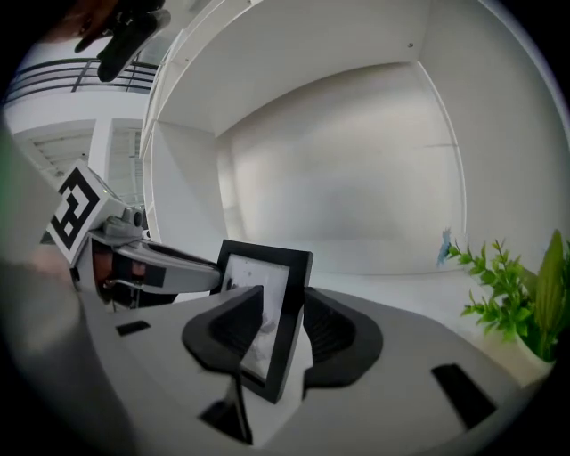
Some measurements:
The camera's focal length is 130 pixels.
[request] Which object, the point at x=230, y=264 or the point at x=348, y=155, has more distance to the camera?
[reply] The point at x=348, y=155.
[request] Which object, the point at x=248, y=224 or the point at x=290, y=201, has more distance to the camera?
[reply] The point at x=248, y=224.
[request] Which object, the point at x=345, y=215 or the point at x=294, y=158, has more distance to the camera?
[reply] The point at x=294, y=158.
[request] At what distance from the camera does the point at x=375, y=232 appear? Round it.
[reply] Roughly 29 cm.
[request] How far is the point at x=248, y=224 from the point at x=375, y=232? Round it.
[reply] Roughly 44 cm.
